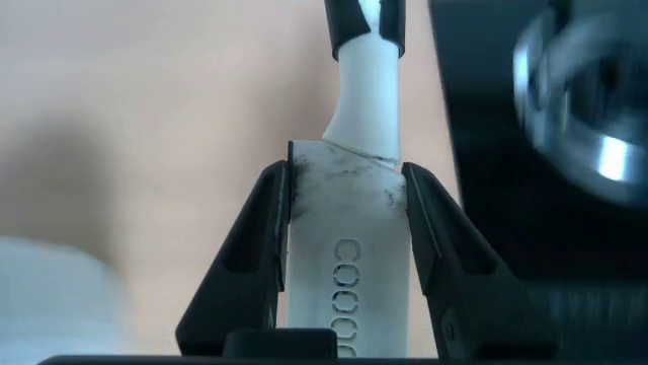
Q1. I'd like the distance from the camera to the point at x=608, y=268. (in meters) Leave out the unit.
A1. 0.291

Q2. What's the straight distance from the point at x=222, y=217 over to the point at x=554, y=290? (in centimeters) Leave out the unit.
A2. 30.9

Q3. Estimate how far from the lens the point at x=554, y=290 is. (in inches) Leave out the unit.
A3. 11.4

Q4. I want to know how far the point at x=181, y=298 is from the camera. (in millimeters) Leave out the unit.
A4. 315

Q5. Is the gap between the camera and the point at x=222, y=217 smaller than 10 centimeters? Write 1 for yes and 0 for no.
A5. 0

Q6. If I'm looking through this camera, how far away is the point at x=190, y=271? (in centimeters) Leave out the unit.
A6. 31.7

